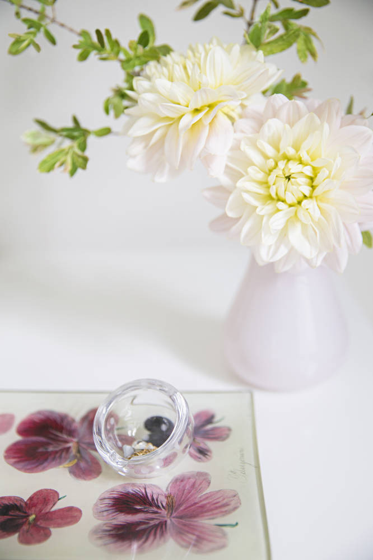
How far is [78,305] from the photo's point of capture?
23.1 inches

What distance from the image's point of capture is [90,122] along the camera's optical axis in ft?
1.95

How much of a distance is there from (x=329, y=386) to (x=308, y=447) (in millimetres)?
75

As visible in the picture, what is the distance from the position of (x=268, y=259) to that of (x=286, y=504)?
191mm

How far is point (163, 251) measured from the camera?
26.6 inches

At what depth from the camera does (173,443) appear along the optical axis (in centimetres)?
36

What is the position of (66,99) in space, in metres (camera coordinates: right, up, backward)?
(-0.14, 0.21, -0.58)

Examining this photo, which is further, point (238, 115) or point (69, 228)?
point (69, 228)

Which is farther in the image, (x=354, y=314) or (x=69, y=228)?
(x=69, y=228)

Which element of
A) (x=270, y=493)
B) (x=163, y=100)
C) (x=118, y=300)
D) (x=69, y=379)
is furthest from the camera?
(x=118, y=300)

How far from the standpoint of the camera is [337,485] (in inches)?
14.9

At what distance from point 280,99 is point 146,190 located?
34 cm

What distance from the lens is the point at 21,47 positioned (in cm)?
37

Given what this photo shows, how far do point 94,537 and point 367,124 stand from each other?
1.09 feet

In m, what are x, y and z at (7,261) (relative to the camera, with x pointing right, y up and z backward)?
(-0.25, 0.03, -0.67)

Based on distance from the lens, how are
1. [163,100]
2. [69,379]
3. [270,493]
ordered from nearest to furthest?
[163,100] < [270,493] < [69,379]

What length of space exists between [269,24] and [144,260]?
1.20 feet

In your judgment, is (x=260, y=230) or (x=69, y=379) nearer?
(x=260, y=230)

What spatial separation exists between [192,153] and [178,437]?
21cm

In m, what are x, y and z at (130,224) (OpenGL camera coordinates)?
(-0.08, 0.08, -0.66)

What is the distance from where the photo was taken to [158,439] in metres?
0.39

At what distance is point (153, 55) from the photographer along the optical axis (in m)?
0.36

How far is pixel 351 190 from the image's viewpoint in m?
0.32
